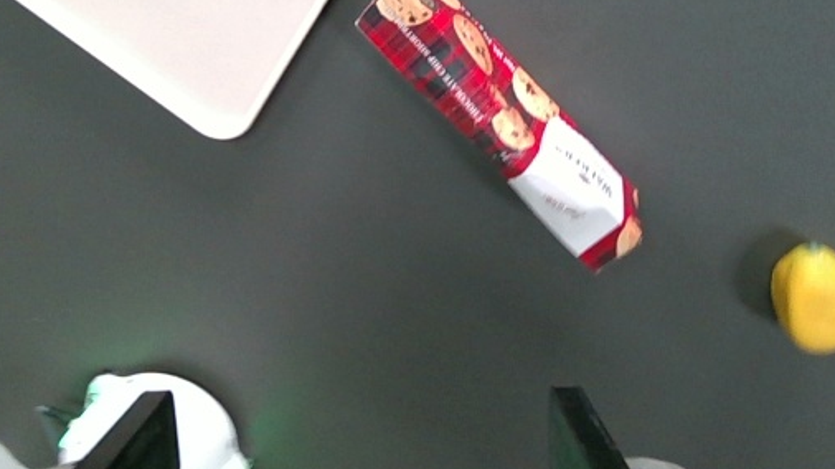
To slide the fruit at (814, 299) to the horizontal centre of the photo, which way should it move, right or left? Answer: left
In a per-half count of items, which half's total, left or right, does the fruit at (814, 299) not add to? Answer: left
